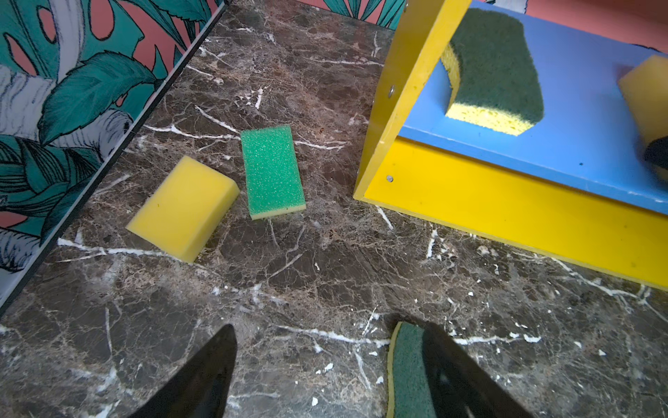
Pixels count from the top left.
Explaining to a person looking back at the camera: is the wavy dark-green-on-yellow sponge near (488, 61) on their right or left relative to the bright green sponge near (275, 189)?
(A) left
(B) right
=> A
For an arm entering from the right edge of the camera's view, which of the wavy dark-green-on-yellow sponge near (488, 61) or the bright green sponge near (275, 189) is first in line?
(A) the bright green sponge
(B) the wavy dark-green-on-yellow sponge
=> B
To line up the gripper with the yellow foam block near (177, 219), which way, left or right, should the yellow foam block near (177, 219) be moved in the camera's view?
(A) left
(B) right
=> B
